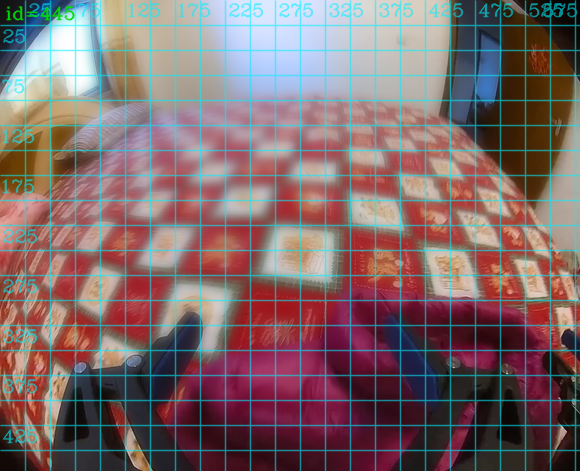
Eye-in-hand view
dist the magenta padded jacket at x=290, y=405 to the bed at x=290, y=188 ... 29.9 cm
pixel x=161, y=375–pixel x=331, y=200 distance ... 30.5 cm
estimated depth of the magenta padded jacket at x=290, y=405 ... 13.1 cm
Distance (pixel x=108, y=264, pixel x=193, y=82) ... 172.8 cm
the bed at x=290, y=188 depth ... 34.6 cm
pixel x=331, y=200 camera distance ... 32.2 cm
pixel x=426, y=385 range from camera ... 5.7 cm
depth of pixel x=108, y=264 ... 26.8 cm
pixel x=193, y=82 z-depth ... 126.0 cm
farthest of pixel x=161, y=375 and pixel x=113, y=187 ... Pixel x=113, y=187
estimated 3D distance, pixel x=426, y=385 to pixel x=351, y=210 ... 27.2 cm
